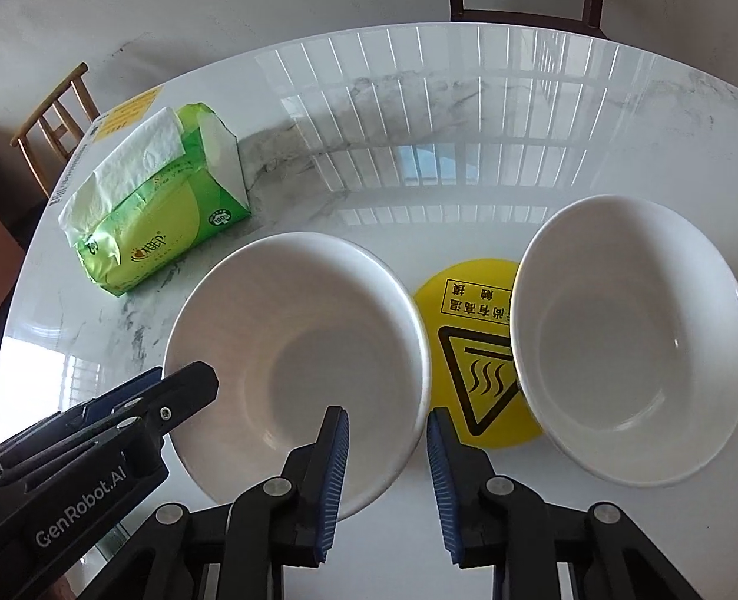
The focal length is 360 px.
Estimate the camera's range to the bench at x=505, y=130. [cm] 21.7cm.
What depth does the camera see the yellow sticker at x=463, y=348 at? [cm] 17.5cm.
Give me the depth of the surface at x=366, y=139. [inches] 9.4in.
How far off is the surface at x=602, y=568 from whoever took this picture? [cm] 4.4cm.
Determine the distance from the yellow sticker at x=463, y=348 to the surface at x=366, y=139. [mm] 159mm.
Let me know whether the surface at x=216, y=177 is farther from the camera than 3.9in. Yes.
